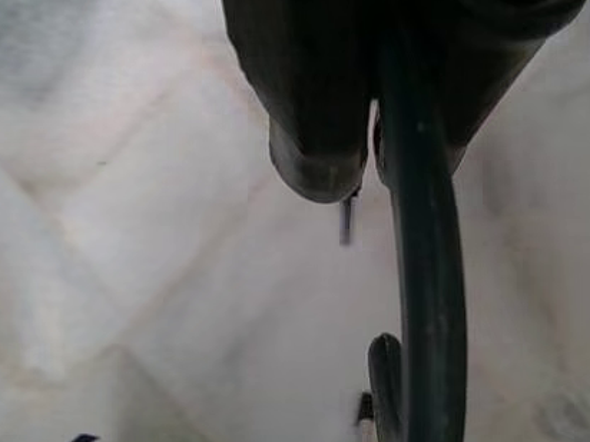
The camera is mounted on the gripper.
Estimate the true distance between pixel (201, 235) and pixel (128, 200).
about 86 millimeters
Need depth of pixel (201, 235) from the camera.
about 631 millimeters
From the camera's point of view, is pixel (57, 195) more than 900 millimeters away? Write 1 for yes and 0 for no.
0
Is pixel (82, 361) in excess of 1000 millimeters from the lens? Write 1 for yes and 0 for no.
0
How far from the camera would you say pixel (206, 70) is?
about 618 millimeters
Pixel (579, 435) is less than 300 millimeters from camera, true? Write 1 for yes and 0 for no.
0
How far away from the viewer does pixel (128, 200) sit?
about 634 millimeters
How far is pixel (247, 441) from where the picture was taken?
about 644 millimeters
